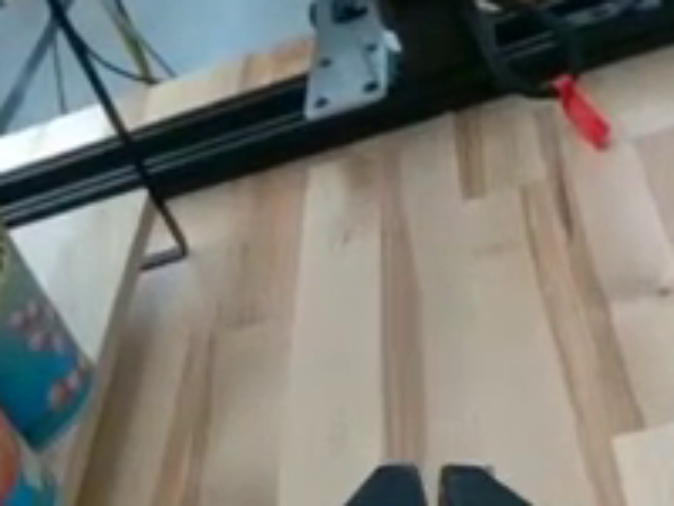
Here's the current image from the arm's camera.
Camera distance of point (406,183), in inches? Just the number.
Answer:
23.3
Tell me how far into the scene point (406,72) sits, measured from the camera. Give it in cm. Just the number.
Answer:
64.0
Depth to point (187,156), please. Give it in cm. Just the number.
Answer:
67.2
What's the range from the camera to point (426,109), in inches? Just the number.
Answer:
25.3
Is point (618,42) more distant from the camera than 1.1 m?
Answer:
No
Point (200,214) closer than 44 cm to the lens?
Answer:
No
